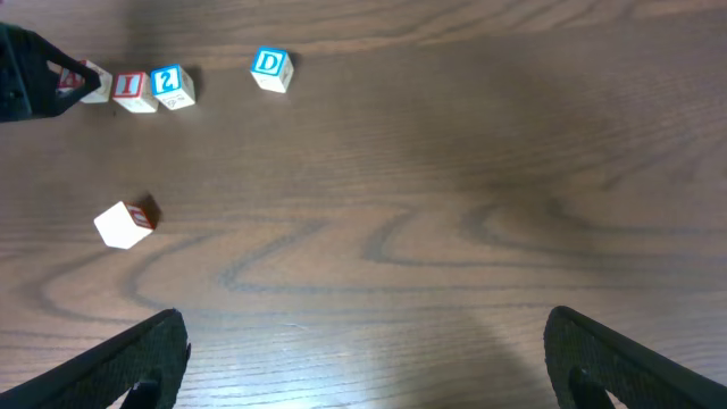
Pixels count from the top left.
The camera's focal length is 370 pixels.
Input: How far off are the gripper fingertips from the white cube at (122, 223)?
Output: 32.6 cm
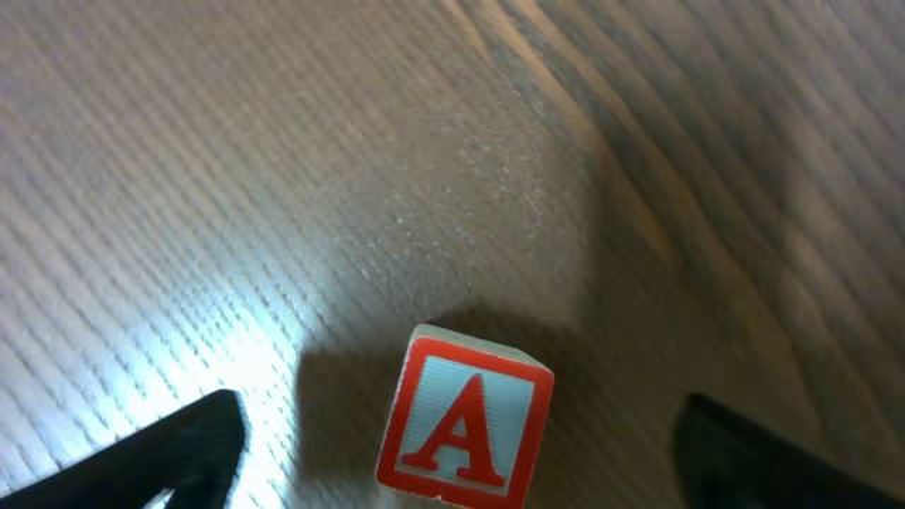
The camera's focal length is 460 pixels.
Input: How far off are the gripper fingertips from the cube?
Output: 0.7 cm
